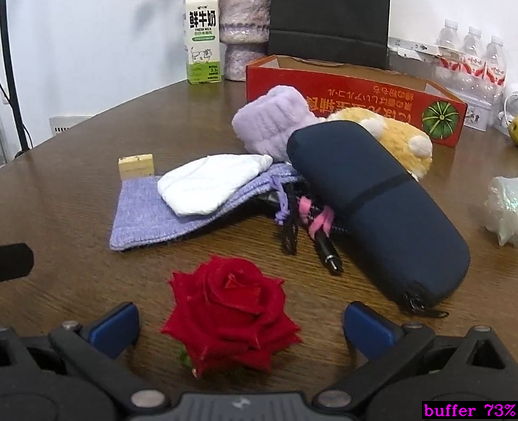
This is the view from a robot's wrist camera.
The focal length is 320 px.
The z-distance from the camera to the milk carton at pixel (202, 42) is 25 in.
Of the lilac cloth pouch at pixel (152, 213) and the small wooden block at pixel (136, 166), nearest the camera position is the lilac cloth pouch.
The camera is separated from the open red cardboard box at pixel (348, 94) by 16 in.
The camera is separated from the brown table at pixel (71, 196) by 10 in.
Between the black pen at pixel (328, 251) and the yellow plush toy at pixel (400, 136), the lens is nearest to the black pen.
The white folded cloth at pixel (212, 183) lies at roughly 9 in from the camera.
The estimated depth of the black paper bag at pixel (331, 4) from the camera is 22 in.
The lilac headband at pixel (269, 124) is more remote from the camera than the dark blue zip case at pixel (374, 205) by 3 in.
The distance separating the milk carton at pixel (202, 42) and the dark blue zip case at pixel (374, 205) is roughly 25 in.
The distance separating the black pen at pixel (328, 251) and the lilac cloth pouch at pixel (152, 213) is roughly 5 in.
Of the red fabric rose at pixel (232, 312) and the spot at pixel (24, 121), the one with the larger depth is the spot at pixel (24, 121).
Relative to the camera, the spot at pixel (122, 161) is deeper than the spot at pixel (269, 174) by 2 in.
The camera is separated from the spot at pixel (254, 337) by 5 in.
